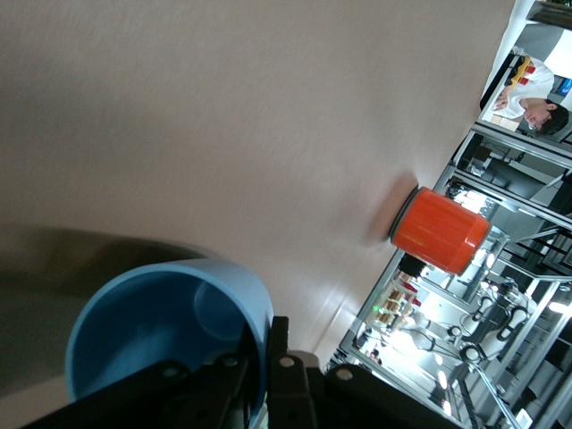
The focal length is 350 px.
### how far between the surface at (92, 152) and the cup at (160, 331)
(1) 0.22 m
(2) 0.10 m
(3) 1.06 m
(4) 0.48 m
2

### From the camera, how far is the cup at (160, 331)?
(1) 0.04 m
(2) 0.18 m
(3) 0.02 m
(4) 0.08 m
2

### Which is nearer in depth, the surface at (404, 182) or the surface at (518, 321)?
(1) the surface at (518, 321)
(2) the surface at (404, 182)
2

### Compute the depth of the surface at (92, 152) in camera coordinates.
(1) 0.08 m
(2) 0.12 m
2

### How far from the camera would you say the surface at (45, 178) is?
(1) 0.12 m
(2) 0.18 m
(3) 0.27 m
1

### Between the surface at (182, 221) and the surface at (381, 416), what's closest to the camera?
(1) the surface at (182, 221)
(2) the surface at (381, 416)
2

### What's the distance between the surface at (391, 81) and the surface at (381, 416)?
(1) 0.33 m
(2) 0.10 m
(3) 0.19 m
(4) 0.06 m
1

